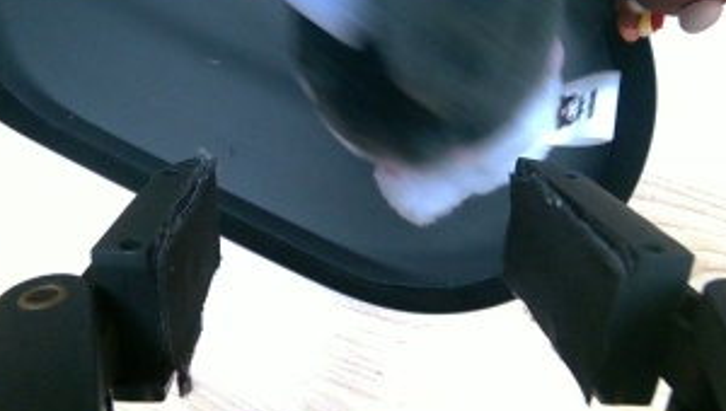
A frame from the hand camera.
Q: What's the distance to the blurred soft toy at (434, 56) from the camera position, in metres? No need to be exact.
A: Approx. 0.21 meters
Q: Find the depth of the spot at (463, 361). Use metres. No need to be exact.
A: Approx. 0.23 meters
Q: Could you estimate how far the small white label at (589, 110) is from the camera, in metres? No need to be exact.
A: Approx. 0.21 meters
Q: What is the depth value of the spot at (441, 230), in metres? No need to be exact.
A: Approx. 0.22 meters
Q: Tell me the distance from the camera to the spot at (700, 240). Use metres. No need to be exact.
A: Approx. 0.22 meters
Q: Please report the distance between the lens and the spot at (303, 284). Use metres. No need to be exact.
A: Approx. 0.23 meters
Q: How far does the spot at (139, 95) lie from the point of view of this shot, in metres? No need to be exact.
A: Approx. 0.22 meters
